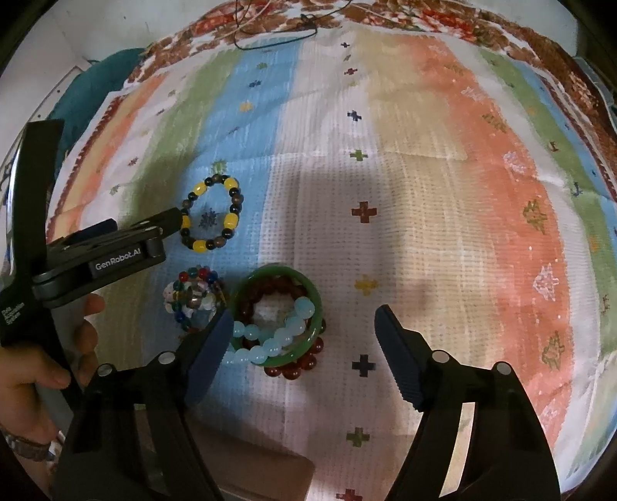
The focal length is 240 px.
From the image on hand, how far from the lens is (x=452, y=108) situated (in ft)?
0.694

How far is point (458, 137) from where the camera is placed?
7.63 inches

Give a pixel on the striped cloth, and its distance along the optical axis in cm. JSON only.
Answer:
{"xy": [424, 162], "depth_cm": 18.8}

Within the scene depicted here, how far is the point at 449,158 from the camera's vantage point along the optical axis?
186mm

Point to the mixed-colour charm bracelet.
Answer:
(192,301)

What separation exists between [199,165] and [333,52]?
28.4 cm

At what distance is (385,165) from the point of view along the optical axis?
193 mm

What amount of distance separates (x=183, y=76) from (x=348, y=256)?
516 mm

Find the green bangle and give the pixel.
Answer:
(312,296)

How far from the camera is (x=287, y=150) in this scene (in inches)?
8.50

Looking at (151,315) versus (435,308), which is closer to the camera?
(435,308)

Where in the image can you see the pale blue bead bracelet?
[269,339]

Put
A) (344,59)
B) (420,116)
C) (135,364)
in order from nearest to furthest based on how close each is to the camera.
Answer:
1. (135,364)
2. (420,116)
3. (344,59)

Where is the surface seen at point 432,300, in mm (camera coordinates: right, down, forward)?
(89, 34, 151)

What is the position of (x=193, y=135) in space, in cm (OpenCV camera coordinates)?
(-15.2, -15.5, 26.1)

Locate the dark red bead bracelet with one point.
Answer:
(292, 365)

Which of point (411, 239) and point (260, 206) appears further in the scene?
point (260, 206)

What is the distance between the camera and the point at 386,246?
16.9 cm

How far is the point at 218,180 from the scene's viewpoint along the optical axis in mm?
219

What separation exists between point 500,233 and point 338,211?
0.148 meters

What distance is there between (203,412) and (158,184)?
9.96 inches

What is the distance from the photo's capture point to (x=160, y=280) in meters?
0.194
